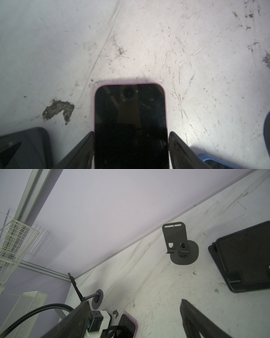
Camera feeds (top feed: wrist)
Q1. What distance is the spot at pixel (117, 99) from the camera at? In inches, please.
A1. about 3.7 in

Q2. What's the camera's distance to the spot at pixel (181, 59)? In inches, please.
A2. about 4.4 in

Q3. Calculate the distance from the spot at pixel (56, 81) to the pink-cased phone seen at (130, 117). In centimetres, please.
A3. about 8.7 cm

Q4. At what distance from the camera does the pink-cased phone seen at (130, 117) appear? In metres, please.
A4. about 0.093 m

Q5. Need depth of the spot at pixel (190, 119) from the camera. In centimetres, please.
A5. about 10.6 cm

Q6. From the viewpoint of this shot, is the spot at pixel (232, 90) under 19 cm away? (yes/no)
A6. yes

